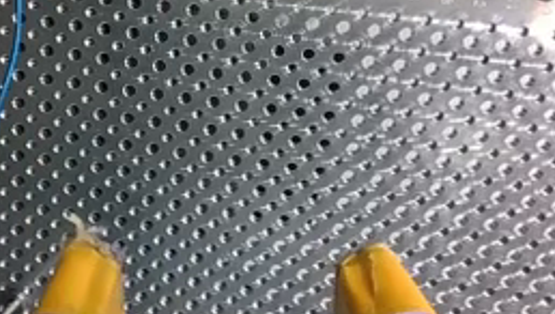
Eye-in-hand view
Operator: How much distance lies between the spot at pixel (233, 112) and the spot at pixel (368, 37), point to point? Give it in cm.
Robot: 10.2 cm
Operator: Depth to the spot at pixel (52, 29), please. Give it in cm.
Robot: 43.3 cm
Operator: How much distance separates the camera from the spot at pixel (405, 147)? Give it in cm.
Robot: 44.4 cm
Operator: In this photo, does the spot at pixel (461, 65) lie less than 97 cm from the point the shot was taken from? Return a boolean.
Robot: true
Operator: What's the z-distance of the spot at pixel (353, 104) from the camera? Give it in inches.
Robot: 17.3 in
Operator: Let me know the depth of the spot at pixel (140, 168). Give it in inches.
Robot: 18.1 in
